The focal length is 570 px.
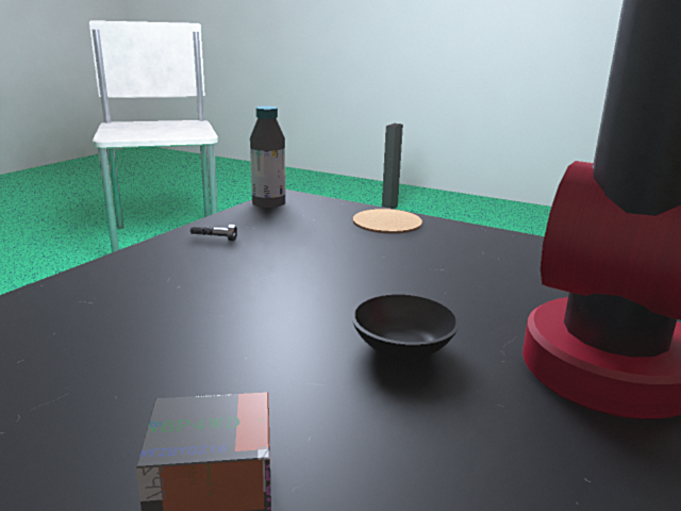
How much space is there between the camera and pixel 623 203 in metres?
0.367

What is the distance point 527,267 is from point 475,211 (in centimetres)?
232.1

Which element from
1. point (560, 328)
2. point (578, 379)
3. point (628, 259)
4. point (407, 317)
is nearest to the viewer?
point (628, 259)

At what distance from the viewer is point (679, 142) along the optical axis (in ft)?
1.111

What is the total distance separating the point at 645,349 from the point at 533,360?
7.5cm

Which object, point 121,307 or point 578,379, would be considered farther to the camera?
point 121,307

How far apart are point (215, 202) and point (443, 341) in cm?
189.4

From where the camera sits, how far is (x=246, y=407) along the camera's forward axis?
315mm

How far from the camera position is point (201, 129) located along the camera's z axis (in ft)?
7.441

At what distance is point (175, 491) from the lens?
27.9cm

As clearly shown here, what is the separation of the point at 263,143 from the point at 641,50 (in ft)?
1.739

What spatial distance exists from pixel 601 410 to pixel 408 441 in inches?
5.45

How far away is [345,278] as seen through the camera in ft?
1.950

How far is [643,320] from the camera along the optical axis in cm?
38.5

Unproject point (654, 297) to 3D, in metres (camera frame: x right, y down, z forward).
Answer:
(0.202, 0.027, 0.367)

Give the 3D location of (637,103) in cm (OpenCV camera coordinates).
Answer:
(17.9, -9.1, 34.4)

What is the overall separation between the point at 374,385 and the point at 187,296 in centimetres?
22.1

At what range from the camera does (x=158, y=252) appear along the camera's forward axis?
0.648m

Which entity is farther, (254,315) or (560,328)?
(254,315)

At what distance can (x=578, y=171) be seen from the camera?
39.7 centimetres

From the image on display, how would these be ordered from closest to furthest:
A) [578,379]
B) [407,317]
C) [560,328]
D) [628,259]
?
[628,259], [578,379], [560,328], [407,317]

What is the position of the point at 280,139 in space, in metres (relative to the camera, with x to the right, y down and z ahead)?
(-0.083, -0.160, 0.791)

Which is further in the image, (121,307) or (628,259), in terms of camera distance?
(121,307)
